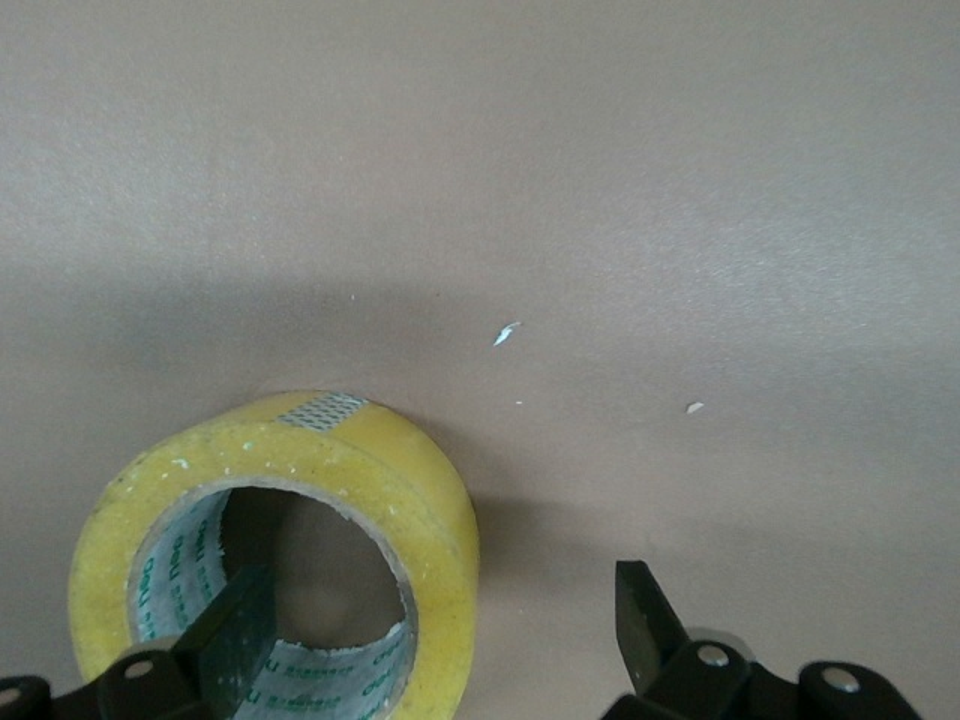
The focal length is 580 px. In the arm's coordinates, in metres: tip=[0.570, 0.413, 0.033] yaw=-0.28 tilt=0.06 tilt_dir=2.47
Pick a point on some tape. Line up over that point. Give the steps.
Tape: at (147, 561)
Spot straight below the gripper: (445, 573)
Error right in the picture ≈ -0.077 m
Error up in the picture ≈ 0.009 m
Picture right, in the arm's axes = (cos(yaw), sin(yaw)) = (cos(-0.28), sin(-0.28)) = (0.961, -0.276)
Picture up, in the arm's axes = (-sin(yaw), cos(yaw)) = (0.276, 0.961)
Move = error right × picture right + error up × picture up = -0.077 × (0.961, -0.276) + 0.009 × (0.276, 0.961) = (-0.072, 0.030) m
New position = tip + move = (0.570, 0.413) + (-0.072, 0.030) = (0.498, 0.443) m
Length of the move = √((-0.072)² + 0.030²) = 0.078 m
Lined up already (within 0.02 m)? 0.078 ≥ 0.02, so no
